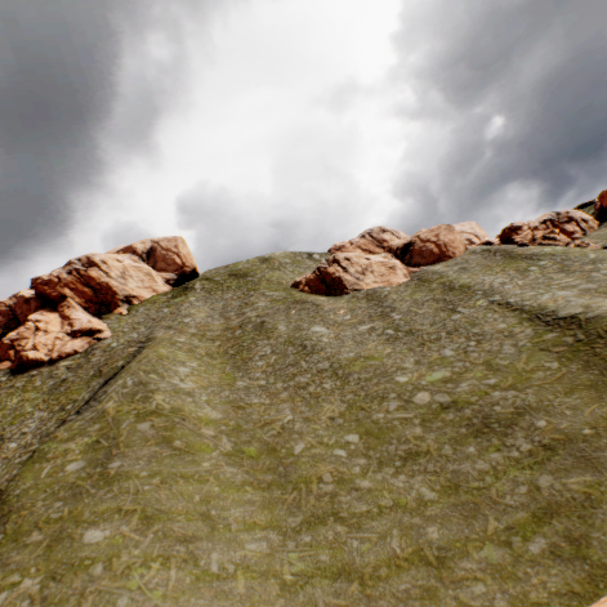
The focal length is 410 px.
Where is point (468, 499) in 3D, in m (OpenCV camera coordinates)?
(7.78, 9.26, 18.62)

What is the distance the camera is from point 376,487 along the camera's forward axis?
21229 mm

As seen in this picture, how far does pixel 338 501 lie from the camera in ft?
68.3

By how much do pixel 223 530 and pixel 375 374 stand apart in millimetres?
16912

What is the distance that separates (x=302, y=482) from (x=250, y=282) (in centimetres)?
4866

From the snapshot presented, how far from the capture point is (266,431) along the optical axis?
2887cm

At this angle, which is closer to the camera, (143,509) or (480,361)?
(143,509)

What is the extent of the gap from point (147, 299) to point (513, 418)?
60.7m

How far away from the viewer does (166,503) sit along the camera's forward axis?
69.6 feet

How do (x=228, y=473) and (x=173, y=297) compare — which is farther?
(x=173, y=297)

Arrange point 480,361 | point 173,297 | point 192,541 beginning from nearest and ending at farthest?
point 192,541
point 480,361
point 173,297

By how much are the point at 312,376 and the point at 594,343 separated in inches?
808

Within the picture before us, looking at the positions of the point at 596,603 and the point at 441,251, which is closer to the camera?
the point at 596,603

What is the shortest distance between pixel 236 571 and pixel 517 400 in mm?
17786

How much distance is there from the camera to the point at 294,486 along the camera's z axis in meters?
22.7

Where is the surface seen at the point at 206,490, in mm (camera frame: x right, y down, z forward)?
(-5255, 10317, 22527)

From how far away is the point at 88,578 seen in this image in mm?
16733

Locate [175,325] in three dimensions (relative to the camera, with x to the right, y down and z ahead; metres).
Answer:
(-16.92, 3.13, 56.12)

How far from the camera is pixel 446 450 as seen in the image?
22.2m

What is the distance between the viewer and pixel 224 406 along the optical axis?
3230 cm

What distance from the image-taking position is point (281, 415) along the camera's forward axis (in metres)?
30.5

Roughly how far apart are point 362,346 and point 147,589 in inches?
1039

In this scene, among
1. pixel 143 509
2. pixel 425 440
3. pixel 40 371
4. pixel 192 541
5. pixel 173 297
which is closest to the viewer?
pixel 192 541
